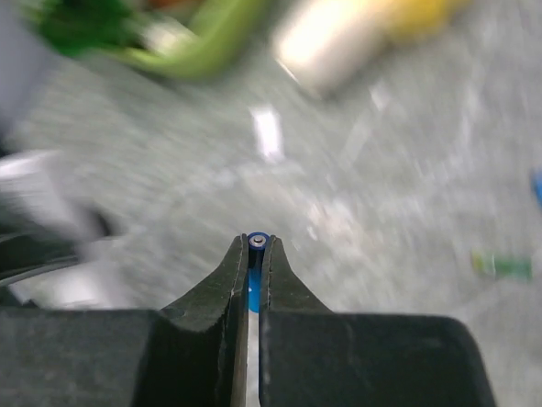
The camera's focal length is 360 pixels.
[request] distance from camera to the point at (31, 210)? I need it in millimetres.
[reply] 190 mm
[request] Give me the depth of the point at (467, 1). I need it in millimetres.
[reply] 387 mm
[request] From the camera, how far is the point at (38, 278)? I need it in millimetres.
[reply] 475 mm
